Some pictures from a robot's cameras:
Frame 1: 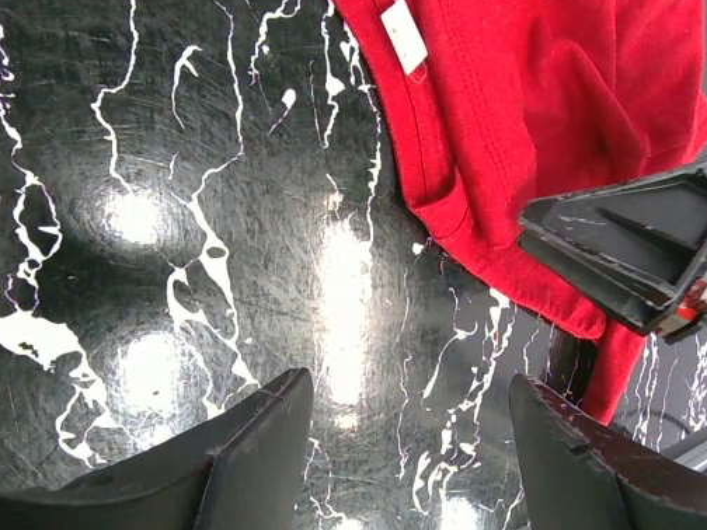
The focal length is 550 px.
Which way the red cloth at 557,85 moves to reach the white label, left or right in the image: left.
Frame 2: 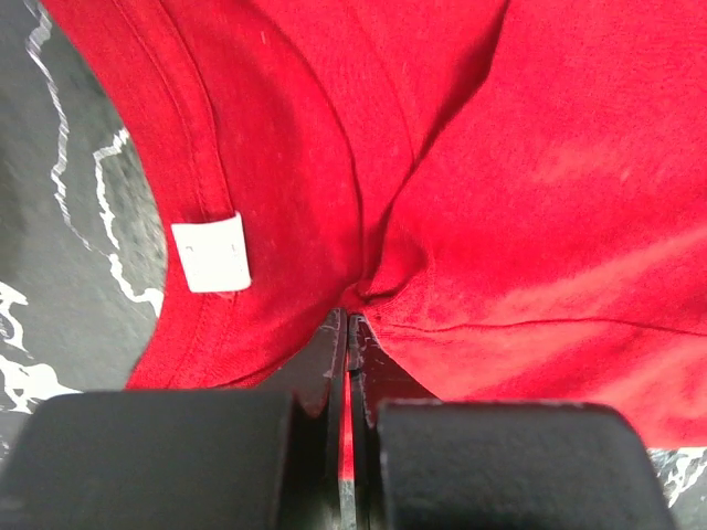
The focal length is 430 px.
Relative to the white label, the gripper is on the right.
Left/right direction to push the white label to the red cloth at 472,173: right.
